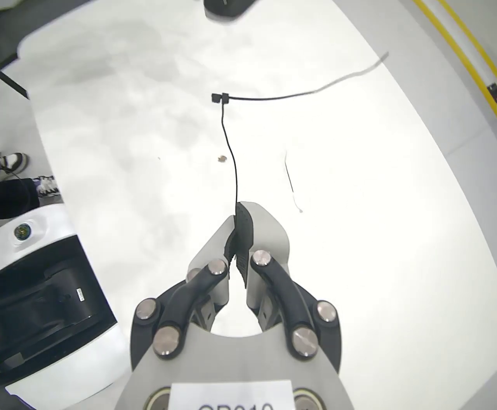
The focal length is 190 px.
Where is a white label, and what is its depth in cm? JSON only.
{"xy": [252, 395], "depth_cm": 5.1}
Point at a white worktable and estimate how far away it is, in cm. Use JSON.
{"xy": [119, 80], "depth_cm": 30.0}
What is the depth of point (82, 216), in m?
0.267
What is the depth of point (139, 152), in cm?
28.8
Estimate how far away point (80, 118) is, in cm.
28.8
